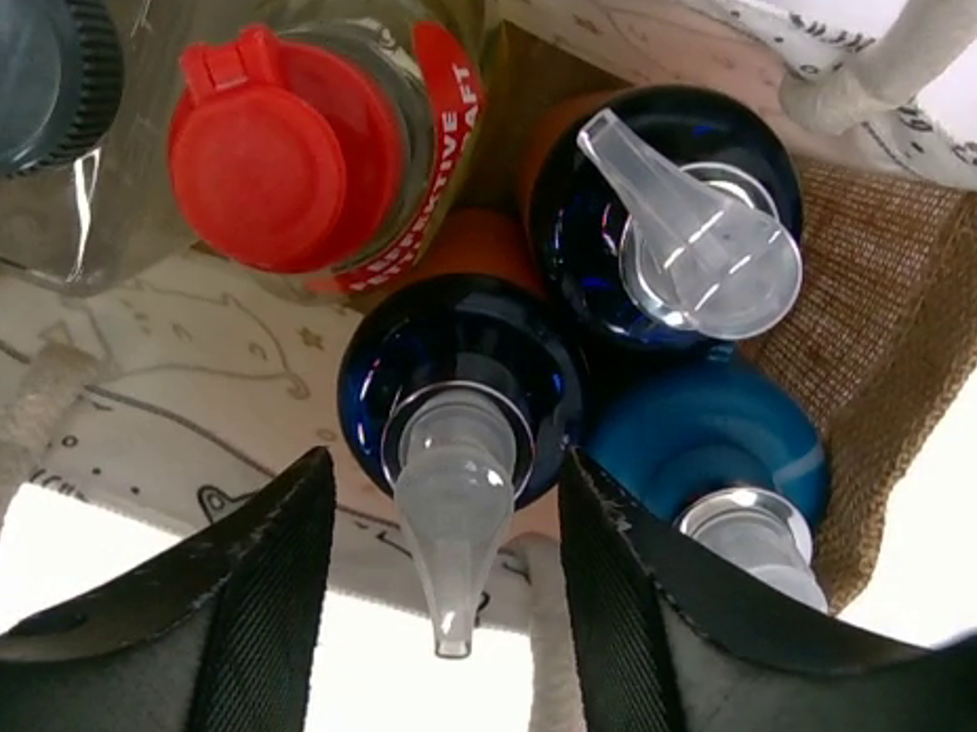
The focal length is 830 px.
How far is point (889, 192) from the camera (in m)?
0.179
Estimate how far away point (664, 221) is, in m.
0.122
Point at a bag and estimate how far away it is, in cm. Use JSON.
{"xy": [929, 230], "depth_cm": 16.6}
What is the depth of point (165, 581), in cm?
8.7
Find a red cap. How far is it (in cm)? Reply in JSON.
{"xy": [283, 139], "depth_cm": 9.4}
